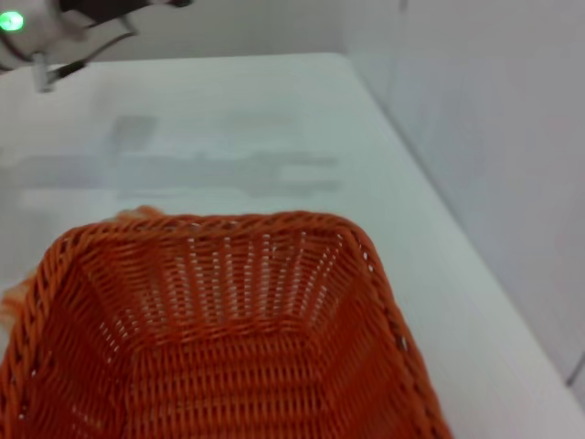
**Question:** what depth is the basket at pixel column 210, row 222 at
A rough figure will do.
**Answer:** 410 millimetres.

**Question:** The point at column 159, row 46 is further than the point at column 183, row 425 by how much? A rough figure will do.
**Answer:** 590 millimetres.

**Question:** Give me the depth of the point at column 468, row 268. A rough figure will do.
**Answer:** 523 millimetres.

